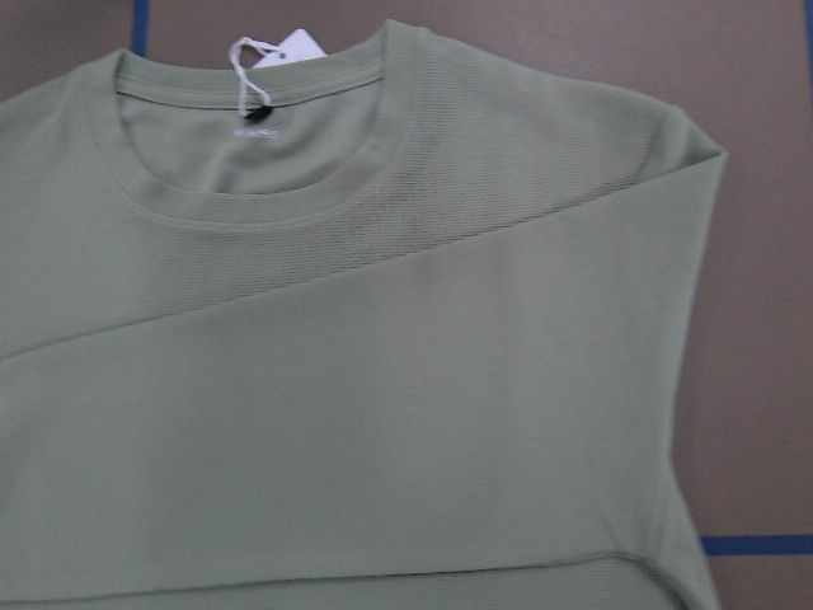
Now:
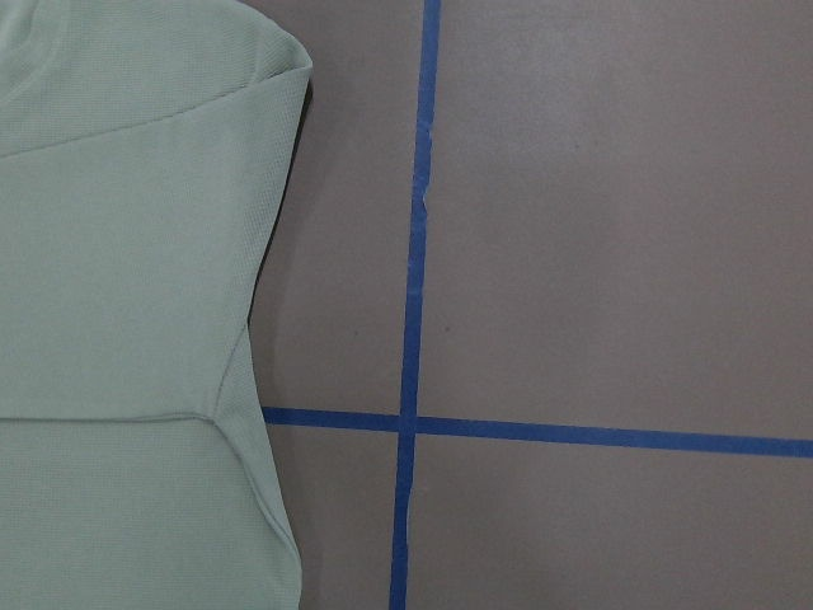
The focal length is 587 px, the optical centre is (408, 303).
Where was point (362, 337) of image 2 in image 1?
[798, 449]
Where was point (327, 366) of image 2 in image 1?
[761, 485]
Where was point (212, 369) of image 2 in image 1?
[640, 499]
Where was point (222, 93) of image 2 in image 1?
[605, 186]
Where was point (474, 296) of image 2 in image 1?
out of view
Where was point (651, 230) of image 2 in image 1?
out of view
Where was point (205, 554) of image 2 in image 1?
out of view
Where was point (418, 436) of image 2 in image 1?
out of view
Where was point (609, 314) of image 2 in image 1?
out of view
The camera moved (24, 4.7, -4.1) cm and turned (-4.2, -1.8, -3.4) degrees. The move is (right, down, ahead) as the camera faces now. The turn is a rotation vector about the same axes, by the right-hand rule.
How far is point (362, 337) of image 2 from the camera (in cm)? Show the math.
Match in image 1: (798, 449)
Lens distortion: small
Without the rotation = (798, 449) rotated by (4.2, 1.8, 3.4) degrees = (810, 430)
Shift in x = 810 − 362 = 448 px
Pixels from centre = 810 − 408 = 402 px
Depth = (focal length × move right − pixels from centre × move ahead) ÷ shift = (587 × 24 − 402 × (-4.1)) ÷ 448 = (14088 − (-1648.2)) ÷ 448 = 15736.2 ÷ 448 = 35.1 cm
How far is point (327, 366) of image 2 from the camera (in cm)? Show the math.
Match in image 1: (761, 485)
Lens distortion: small
Without the rotation = (761, 485) rotated by (4.2, 1.8, 3.4) degrees = (769, 463)
Shift in x = 769 − 327 = 442 px
Pixels from centre = 769 − 408 = 361 px
Depth = (focal length × move right − pixels from centre × move ahead) ÷ shift = (587 × 24 − 361 × (-4.1)) ÷ 442 = (14088 − (-1480.1)) ÷ 442 = 15568.1 ÷ 442 = 35.2 cm
